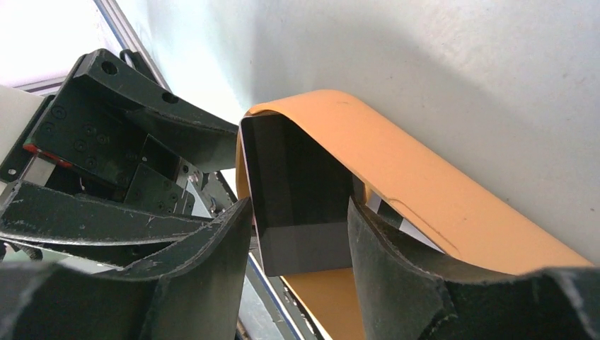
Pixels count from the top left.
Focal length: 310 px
What is the depth value of the spot at (x=469, y=78)? -> Roughly 99 mm.
Depth difference? the spot at (x=528, y=224) vs. the spot at (x=202, y=300). -> Looks like 22 mm.
Need to know if the spot at (x=573, y=176) is further from the camera than the spot at (x=330, y=16). (Y/N) -> N
